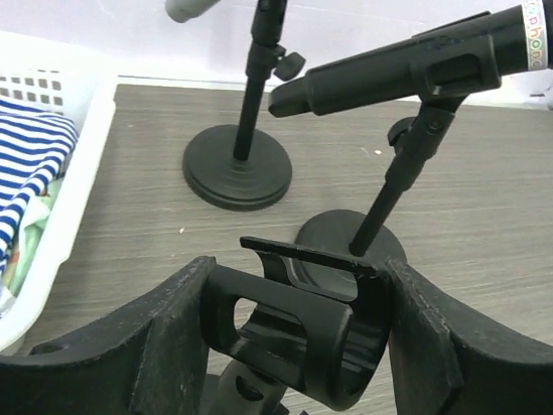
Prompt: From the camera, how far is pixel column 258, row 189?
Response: The depth is 16.9 inches.

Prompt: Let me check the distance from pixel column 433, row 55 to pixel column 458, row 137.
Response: About 15.2 inches apart.

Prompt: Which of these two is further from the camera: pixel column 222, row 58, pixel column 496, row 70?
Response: It would be pixel column 222, row 58.

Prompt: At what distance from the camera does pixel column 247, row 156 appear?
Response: 17.3 inches or so.

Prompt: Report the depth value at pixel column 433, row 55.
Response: 9.3 inches or so.

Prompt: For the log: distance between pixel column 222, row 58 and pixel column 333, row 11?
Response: Estimated: 5.9 inches.

